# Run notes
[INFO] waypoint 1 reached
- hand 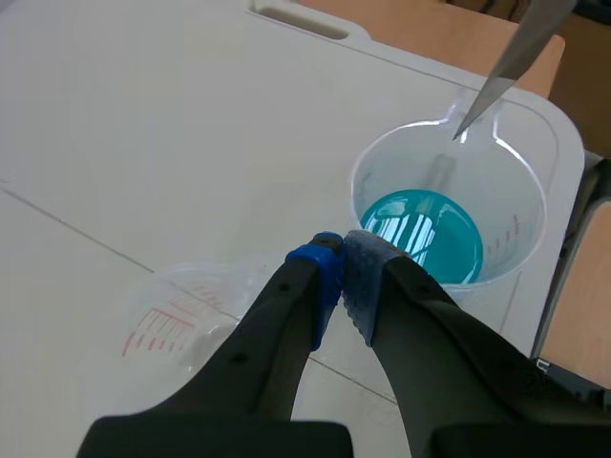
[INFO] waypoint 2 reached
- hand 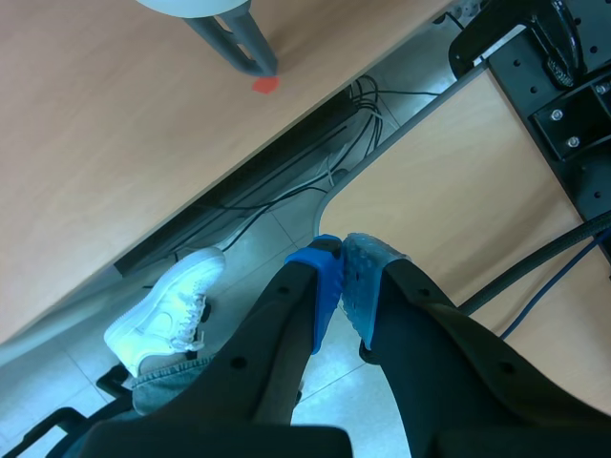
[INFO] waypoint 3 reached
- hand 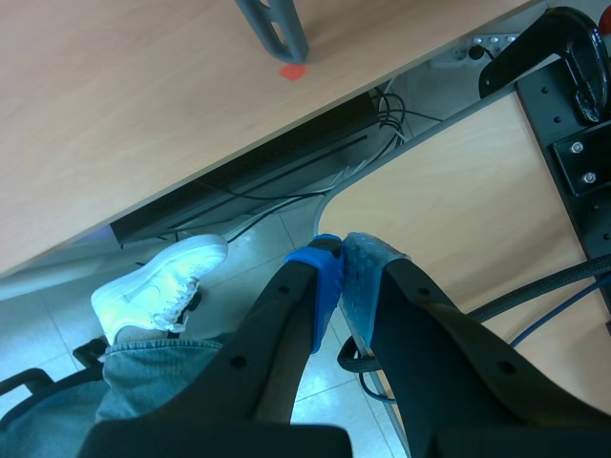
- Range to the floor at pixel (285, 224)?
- about 119.1 cm
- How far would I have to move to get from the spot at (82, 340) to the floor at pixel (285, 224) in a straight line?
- about 88.4 cm
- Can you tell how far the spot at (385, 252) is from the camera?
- about 11.1 cm
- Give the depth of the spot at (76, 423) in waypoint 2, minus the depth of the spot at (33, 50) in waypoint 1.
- 61.7 cm
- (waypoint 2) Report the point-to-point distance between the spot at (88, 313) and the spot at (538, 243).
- about 76.6 cm
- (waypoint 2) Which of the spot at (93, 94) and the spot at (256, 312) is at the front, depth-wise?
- the spot at (256, 312)
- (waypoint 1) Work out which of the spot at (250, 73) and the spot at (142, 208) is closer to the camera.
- the spot at (142, 208)
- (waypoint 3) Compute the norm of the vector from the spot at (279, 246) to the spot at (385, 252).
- about 109.8 cm
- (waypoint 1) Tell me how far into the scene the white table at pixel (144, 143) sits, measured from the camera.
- about 31.2 cm
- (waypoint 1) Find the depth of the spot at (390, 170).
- about 22.8 cm
